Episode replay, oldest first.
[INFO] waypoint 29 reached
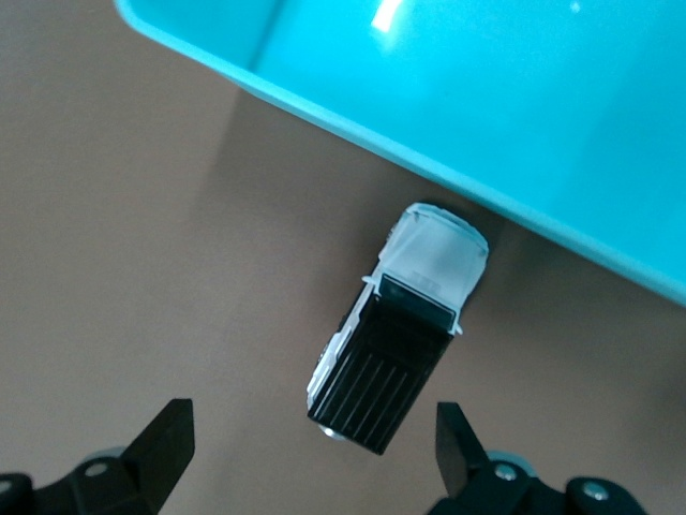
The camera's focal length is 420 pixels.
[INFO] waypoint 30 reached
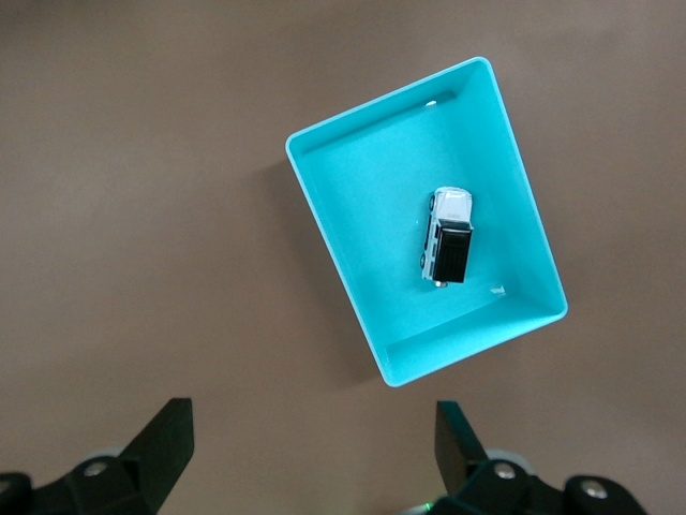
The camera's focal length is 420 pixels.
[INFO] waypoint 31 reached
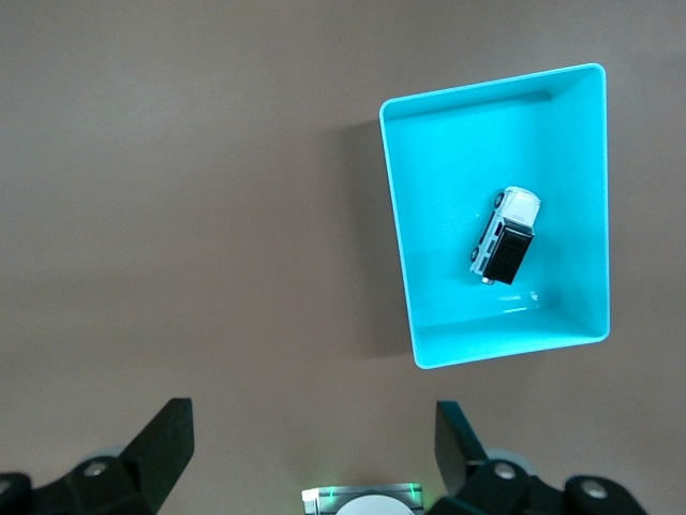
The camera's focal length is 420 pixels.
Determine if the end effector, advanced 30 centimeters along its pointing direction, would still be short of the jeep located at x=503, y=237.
yes
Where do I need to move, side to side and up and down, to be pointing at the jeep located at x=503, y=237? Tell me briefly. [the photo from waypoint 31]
21.5 centimeters right and 4.5 centimeters up in the gripper frame.
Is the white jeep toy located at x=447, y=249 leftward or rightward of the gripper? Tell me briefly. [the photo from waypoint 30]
Going by the photo, right.
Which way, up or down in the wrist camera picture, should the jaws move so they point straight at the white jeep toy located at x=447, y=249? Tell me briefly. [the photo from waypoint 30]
Direction: up.
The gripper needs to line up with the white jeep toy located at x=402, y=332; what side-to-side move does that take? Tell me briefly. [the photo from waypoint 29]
Around 3.8 centimeters right.
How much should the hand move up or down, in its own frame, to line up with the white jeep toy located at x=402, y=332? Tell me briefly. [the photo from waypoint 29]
Approximately 2.1 centimeters up.
